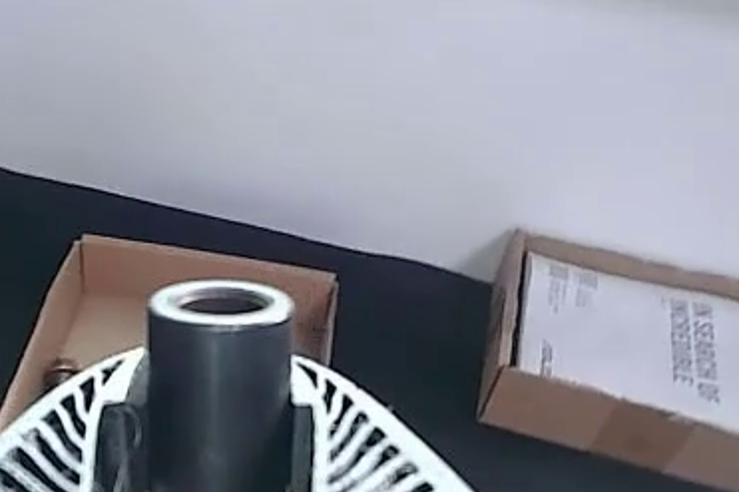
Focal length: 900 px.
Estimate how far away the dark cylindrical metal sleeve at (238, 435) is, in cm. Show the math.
Actual size ≈ 1.9 cm
Edge pixels: (147, 434), (289, 436)
Size in the image = √((289 − 147)² + (436 − 434)²) = 142 px
Distance = focal length × actual size / size in the image = 900 × 1.9 / 142 = 12.0 cm
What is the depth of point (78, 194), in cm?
62.8
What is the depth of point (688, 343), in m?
0.519
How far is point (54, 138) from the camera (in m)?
0.609
